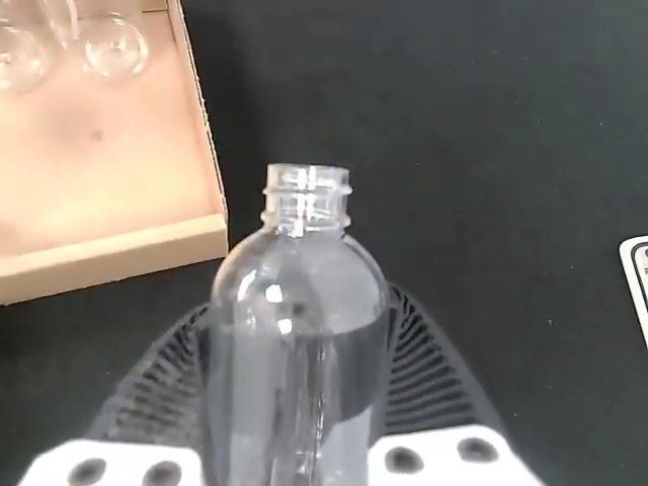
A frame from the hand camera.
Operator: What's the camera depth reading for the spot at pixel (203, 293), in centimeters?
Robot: 22.4 cm
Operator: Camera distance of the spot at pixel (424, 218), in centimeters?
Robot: 24.9 cm
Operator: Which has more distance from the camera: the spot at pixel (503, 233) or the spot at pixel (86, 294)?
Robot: the spot at pixel (503, 233)
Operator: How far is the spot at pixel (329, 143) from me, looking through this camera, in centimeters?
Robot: 24.9 cm
